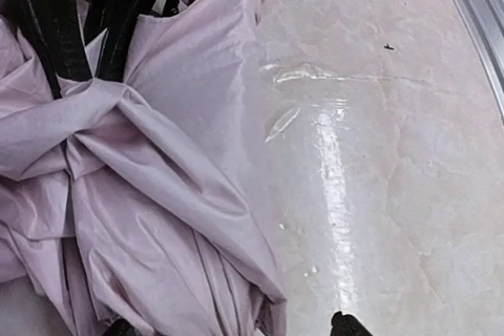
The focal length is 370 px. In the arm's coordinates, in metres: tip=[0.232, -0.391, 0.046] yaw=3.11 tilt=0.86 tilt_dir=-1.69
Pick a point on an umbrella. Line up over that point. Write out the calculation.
Umbrella: at (157, 195)
Spot straight below the gripper: (232, 333)
Error right in the picture ~ -0.021 m
Error up in the picture ~ 0.038 m
Picture right, in the arm's axes = (cos(yaw), sin(yaw)) = (cos(3.11), sin(3.11)) = (-1.000, 0.032)
Picture up, in the arm's axes = (-sin(yaw), cos(yaw)) = (-0.032, -1.000)
Move = error right * picture right + error up * picture up = -0.021 * (-1.000, 0.032) + 0.038 * (-0.032, -1.000) = (0.020, -0.039) m
Target = tip + move = (0.232, -0.391) + (0.020, -0.039) = (0.252, -0.430) m
Distance to move = sqrt(0.020**2 + (-0.039)**2) = 0.044 m
Already lined up (within 0.02 m)? 0.044 >= 0.02, so no
